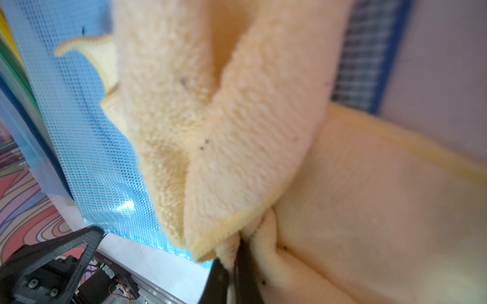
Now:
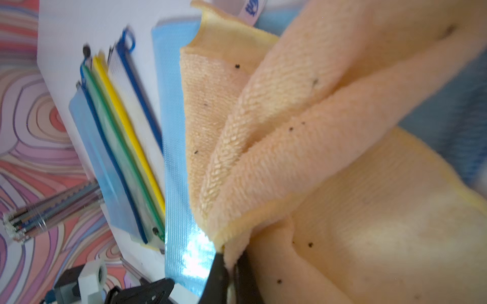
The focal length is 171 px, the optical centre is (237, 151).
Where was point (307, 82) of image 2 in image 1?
moved
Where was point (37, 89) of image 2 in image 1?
out of view
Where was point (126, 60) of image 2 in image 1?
out of view
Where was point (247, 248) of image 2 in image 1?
moved
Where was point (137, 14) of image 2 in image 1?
out of view
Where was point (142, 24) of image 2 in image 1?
out of view
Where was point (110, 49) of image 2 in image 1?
out of view
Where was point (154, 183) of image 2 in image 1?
hidden
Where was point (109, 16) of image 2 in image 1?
out of view
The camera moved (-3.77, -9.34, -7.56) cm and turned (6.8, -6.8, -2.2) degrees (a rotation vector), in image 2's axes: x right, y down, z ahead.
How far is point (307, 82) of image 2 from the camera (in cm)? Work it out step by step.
In image 1: it moved, so can't triangulate
Depth by eye ≈ 6.4 cm
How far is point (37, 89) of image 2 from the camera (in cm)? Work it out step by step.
In image 1: out of view, so can't triangulate
Depth by eye ≈ 54.6 cm
